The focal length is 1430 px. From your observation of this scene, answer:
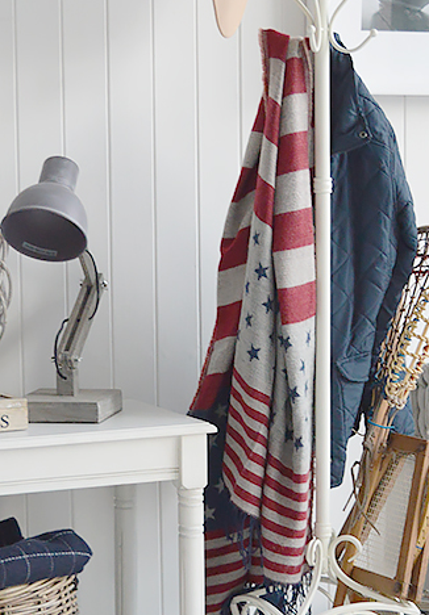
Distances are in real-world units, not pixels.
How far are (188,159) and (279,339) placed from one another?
484mm

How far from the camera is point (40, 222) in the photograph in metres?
2.37

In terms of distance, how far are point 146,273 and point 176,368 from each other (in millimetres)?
191

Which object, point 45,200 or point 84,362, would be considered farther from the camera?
point 84,362

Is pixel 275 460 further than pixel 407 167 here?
No

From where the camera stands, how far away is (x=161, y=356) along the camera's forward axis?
274cm

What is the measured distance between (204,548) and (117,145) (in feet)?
2.51

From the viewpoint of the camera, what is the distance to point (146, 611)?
2.75 meters

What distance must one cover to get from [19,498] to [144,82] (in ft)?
2.65

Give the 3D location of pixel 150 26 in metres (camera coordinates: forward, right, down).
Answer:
(2.71, -0.12, -0.52)

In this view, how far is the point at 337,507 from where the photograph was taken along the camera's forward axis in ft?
9.52

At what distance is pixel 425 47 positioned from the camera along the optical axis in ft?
9.51

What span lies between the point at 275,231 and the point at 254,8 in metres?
0.57

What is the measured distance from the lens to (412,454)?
249cm

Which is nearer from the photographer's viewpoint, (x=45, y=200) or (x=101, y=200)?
(x=45, y=200)

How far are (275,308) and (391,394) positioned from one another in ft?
0.87

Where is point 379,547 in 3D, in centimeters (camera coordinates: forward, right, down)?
(254, 30, 43)

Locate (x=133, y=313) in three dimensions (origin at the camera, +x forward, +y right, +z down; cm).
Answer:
(272, -15, 1)

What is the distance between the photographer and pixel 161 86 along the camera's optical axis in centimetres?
272

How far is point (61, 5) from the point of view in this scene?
265 cm

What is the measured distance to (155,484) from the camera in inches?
108
